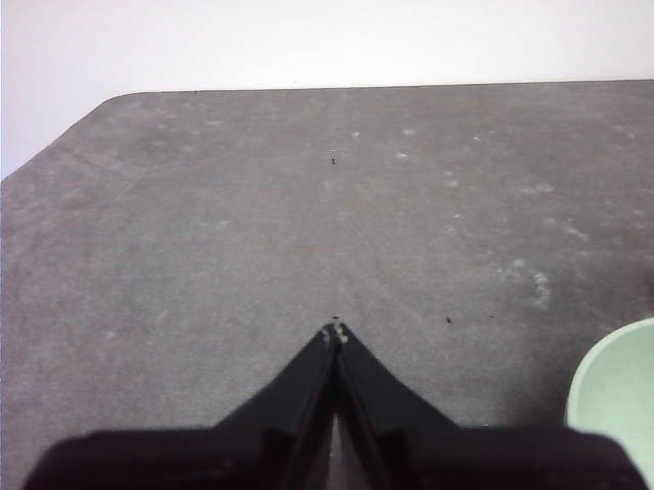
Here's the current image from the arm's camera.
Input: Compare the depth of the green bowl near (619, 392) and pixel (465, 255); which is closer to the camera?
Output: The green bowl near (619, 392) is nearer.
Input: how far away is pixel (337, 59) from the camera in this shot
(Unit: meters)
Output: Approximately 0.719 m.
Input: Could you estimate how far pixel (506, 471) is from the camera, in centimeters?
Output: Roughly 5.2 cm.
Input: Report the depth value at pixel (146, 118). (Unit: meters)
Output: Close to 0.641 m.
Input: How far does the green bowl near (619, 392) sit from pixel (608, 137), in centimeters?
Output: Straight line: 43.6 cm.
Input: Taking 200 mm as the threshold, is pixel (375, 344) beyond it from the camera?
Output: yes
